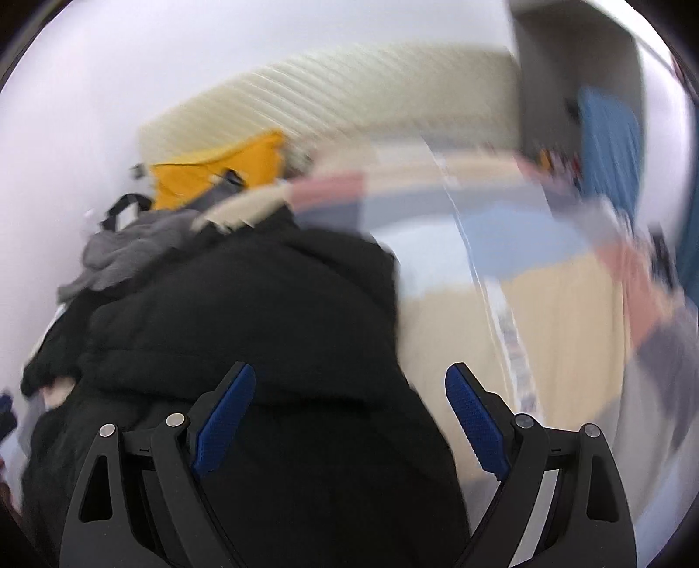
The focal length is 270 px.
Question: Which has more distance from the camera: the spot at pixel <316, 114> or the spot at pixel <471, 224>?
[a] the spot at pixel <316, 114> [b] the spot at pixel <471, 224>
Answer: a

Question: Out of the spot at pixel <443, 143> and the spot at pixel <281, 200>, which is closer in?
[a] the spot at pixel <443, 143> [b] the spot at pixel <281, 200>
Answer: b

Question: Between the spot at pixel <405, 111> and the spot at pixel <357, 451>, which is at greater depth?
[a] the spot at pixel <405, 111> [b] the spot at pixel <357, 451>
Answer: a

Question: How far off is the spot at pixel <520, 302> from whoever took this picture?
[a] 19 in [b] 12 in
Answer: b

